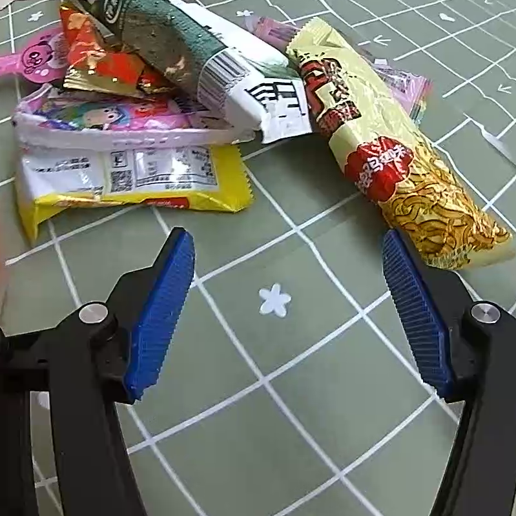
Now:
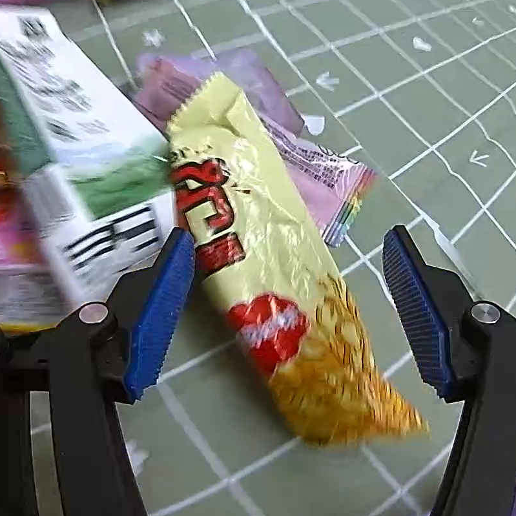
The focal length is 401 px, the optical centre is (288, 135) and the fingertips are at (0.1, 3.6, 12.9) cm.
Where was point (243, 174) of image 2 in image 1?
[350, 67]
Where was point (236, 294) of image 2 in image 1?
[358, 138]
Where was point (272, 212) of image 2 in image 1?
[374, 91]
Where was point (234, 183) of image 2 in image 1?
[346, 71]
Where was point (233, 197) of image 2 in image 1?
[347, 80]
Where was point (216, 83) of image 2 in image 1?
[314, 23]
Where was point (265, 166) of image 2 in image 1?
[362, 65]
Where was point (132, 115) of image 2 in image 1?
[259, 42]
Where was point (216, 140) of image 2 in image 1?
[326, 50]
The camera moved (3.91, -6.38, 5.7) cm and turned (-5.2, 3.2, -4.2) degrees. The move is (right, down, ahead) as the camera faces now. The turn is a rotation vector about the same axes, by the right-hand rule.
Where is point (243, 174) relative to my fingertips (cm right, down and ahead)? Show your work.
Match in image 1: (350, 67)
Lens distortion: small
Corrected for the turn = (350, 67) rotated by (5.2, -3.2, 4.2) degrees = (334, 34)
Parallax in y = 34 - 174 = -140 px
Pixels from centre = 34 - 135 = -101 px
Depth = (focal length · move down - pixels from centre · move ahead) / parallax = (401 · (-6.38) - (-101) · 5.7) / (-140) = (-2558.38 - (-575.7)) / (-140) = -1982.68 / (-140) = 14.2 cm
Right of the camera = (x - centre x) · depth / focal length = (243 - 288) · 14.2 / 401 = -1.6 cm
Down from the camera = (y - centre y) · depth / focal length = (174 - 135) · 14.2 / 401 = 1.4 cm
Offset = (right, down, depth) - fingertips = (-1.6, 1.4, 14.2) - (0.1, 3.6, 12.9) = (-1.7, -2.2, 1.3) cm
Would closing now pinch that exact spot? no
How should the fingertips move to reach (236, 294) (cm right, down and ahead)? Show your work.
Match in image 1: (358, 138)
Lens distortion: large, but it mostly cancels out here
Corrected for the turn = (358, 138) rotated by (5.2, -3.2, 4.2) degrees = (336, 106)
Parallax in y = 106 - 294 = -188 px
Pixels from centre = 106 - 135 = -29 px
Depth = (focal length · move down - pixels from centre · move ahead) / parallax = (401 · (-6.38) - (-29) · 5.7) / (-188) = (-2558.38 - (-165.3)) / (-188) = -2393.08 / (-188) = 12.7 cm
Right of the camera ≈ -1.8 cm
Down from the camera ≈ 5.4 cm
Offset = (right, down, depth) - fingertips = (-1.8, 5.4, 12.7) - (0.1, 3.6, 12.9) = (-1.9, 1.8, -0.2) cm
Would closing now pinch that exact spot? maybe
